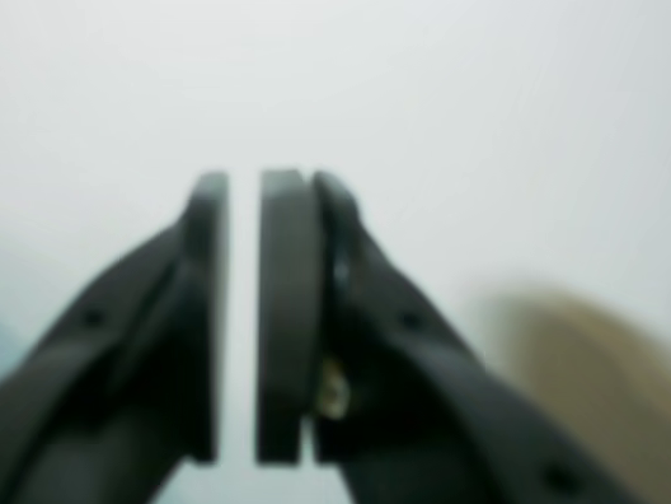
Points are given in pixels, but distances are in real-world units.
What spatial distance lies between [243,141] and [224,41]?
0.095 feet

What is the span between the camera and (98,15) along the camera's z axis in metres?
0.212

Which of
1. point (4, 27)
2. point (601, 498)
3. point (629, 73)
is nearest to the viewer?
point (601, 498)

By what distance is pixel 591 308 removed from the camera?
0.170 m

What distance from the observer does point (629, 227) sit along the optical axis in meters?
0.160

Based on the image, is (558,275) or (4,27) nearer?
(558,275)

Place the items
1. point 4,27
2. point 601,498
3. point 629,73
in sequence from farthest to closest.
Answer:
point 4,27
point 629,73
point 601,498

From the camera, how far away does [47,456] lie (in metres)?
0.065

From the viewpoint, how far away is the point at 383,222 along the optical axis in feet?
0.616

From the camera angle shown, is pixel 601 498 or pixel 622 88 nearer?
pixel 601 498

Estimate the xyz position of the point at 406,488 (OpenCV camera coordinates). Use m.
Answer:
(0.008, 0.028, 0.082)

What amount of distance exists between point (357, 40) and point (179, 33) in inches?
2.25

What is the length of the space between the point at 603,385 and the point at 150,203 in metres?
0.144

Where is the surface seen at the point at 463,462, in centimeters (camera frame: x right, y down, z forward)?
(1.2, 2.1, 6.9)

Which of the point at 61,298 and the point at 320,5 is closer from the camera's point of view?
the point at 320,5

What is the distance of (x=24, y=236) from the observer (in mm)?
265

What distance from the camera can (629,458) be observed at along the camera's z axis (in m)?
0.175

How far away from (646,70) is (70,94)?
17.4 cm

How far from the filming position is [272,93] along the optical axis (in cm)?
19.3

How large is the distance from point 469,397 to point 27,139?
0.222 meters

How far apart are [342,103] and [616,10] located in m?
0.067

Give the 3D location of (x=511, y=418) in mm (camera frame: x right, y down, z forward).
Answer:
(18, 17, 73)

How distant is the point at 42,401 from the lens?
2.68 inches
